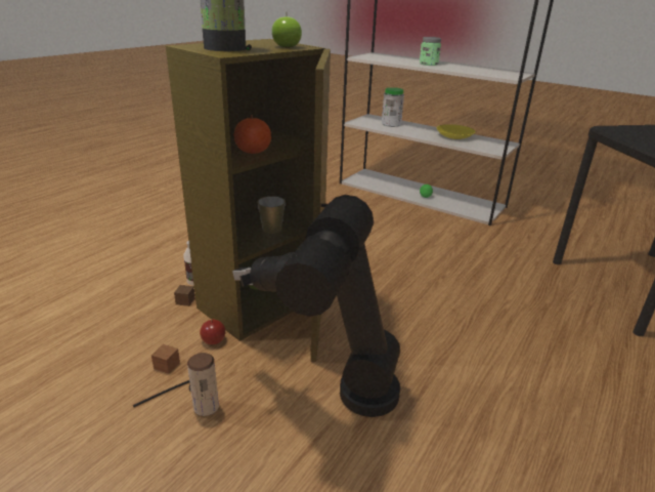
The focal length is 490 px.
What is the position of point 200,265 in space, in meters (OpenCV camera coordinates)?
(-0.327, 0.052, 1.276)

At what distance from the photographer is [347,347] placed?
1248 millimetres

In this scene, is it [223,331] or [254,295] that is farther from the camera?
[254,295]

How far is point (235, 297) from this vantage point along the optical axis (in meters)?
1.197

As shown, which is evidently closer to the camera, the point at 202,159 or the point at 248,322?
the point at 202,159

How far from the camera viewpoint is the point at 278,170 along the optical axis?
4.463ft

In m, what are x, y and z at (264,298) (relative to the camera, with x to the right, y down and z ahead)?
(-0.179, 0.150, 1.406)

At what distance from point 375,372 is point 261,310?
460 millimetres

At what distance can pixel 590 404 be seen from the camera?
3.614ft

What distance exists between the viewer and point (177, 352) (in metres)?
1.166

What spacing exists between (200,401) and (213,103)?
606 mm

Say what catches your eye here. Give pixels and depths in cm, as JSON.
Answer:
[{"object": "block", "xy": [166, 359], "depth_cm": 113.2}, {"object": "can", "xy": [203, 383], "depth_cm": 99.7}, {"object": "cube", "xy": [184, 295], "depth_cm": 136.8}, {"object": "cup", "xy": [271, 214], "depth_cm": 124.1}]

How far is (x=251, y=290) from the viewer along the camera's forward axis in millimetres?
1440

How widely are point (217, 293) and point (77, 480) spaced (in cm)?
49.7

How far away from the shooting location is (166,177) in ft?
7.292

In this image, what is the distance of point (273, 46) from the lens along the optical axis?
110.6 cm

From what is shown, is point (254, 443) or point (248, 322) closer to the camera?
point (254, 443)

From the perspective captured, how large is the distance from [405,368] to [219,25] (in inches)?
33.91
